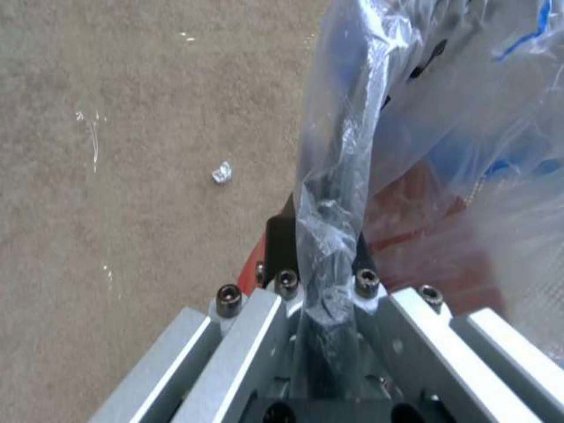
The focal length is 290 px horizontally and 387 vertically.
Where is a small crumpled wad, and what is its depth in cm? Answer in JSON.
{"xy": [222, 171], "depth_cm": 51.1}
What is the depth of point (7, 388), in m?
0.329
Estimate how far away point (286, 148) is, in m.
0.581
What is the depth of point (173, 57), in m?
0.539
